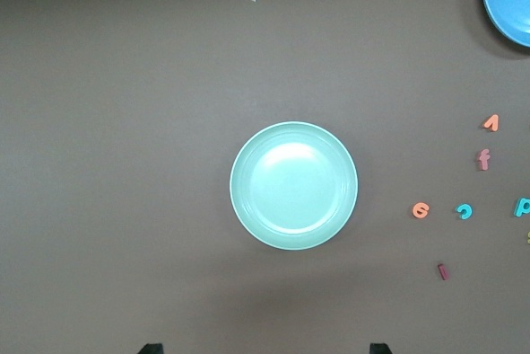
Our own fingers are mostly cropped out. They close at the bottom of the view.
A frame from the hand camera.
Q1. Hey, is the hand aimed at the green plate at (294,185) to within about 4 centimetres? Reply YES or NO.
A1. NO

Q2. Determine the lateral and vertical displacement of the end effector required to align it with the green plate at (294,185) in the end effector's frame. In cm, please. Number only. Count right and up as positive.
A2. (2, 8)

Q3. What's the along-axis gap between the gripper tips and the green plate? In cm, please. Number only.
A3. 40

